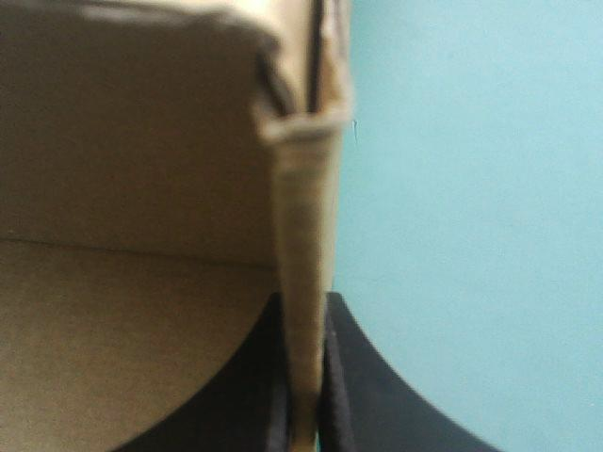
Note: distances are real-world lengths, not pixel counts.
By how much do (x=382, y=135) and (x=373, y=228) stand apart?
2.56 inches

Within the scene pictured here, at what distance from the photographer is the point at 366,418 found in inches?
2.66

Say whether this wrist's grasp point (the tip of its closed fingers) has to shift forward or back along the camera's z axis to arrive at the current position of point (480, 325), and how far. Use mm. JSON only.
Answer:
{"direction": "forward", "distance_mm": 98}

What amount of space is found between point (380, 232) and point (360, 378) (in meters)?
0.171

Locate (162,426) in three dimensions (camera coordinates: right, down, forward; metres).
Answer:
(-0.019, 0.031, 0.065)

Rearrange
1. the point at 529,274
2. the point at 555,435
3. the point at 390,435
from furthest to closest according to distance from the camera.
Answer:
1. the point at 529,274
2. the point at 555,435
3. the point at 390,435

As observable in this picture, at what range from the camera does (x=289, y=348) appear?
0.297ft

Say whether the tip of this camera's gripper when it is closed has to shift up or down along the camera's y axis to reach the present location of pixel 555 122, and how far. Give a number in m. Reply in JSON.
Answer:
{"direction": "up", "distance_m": 0.081}

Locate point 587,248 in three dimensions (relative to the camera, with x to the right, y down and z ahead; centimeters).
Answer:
(14.5, 2.2, 23.8)

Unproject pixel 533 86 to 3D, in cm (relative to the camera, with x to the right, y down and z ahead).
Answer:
(14.8, -7.5, 29.8)

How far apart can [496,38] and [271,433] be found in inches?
12.96

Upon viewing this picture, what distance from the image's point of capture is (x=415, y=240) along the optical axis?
0.244m

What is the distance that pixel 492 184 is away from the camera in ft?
0.856

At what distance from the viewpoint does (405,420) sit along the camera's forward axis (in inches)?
2.65

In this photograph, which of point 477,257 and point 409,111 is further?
point 409,111

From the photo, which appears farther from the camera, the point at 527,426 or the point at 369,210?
the point at 369,210

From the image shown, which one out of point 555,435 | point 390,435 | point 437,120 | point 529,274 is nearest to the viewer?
point 390,435

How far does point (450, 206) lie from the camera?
25.4 centimetres

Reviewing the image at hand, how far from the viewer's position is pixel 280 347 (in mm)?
90

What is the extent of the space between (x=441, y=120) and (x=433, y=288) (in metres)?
0.111

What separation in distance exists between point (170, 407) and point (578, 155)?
0.826ft

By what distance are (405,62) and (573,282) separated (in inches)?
6.71

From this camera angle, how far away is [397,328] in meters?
0.221

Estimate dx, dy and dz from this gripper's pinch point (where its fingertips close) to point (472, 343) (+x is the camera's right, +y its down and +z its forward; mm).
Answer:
(78, 32, 94)

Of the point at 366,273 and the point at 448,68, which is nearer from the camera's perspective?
the point at 366,273

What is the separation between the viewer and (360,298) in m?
0.229

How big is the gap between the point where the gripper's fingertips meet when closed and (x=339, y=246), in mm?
124
